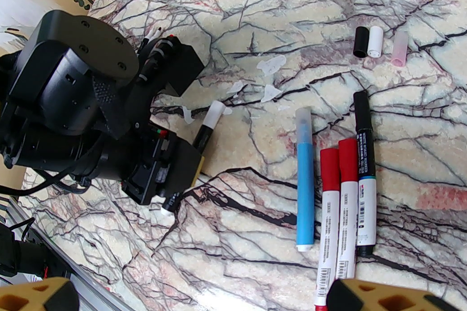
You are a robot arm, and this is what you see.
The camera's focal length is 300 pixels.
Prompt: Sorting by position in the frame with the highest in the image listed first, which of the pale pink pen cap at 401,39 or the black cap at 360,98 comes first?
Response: the pale pink pen cap

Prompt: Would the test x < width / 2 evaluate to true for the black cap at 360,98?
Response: no

